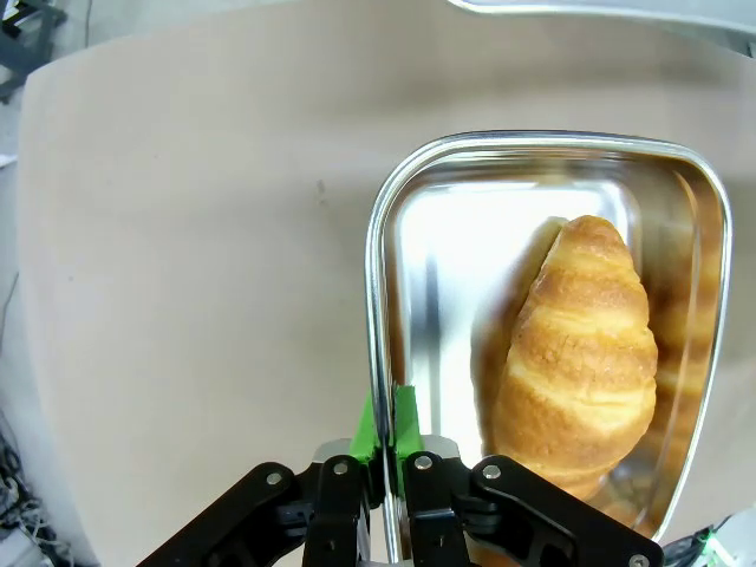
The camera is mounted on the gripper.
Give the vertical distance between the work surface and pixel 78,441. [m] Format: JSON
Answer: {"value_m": 0.000}
